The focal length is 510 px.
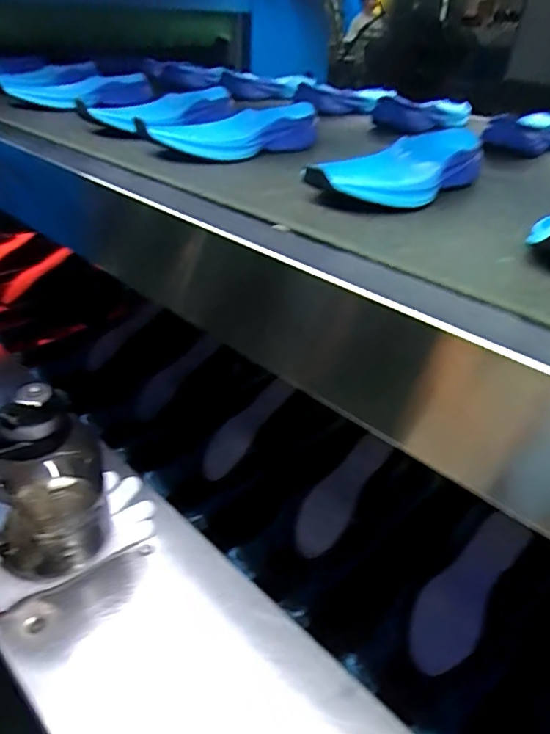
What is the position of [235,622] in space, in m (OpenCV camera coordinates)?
(-0.043, 0.282, 0.561)

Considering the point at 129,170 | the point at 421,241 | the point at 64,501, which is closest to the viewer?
the point at 421,241

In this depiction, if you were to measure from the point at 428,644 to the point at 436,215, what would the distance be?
0.474m

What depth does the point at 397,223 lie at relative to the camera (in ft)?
1.446

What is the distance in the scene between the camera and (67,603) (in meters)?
0.580

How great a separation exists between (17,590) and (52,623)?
5.4 cm

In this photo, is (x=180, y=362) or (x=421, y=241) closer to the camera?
(x=421, y=241)

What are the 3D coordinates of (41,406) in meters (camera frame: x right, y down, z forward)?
(-0.234, 0.039, 0.508)

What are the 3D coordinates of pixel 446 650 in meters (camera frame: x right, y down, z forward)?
(0.197, 0.325, 0.581)

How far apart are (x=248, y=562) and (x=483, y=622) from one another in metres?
0.293

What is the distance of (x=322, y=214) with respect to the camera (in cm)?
44.0

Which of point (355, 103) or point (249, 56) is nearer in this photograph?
point (355, 103)

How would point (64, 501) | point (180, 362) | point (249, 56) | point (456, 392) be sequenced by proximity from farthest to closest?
point (249, 56) > point (180, 362) > point (456, 392) > point (64, 501)

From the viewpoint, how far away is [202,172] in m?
0.596

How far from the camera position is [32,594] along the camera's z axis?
571 mm

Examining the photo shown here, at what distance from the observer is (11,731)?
4.346 feet

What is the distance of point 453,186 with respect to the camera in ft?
1.714

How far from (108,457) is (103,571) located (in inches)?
8.46

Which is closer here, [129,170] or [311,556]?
[129,170]

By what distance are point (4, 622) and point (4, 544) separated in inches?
3.21

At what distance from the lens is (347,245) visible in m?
0.385

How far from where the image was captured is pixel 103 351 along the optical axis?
1064 millimetres

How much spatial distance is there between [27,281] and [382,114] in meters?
0.966
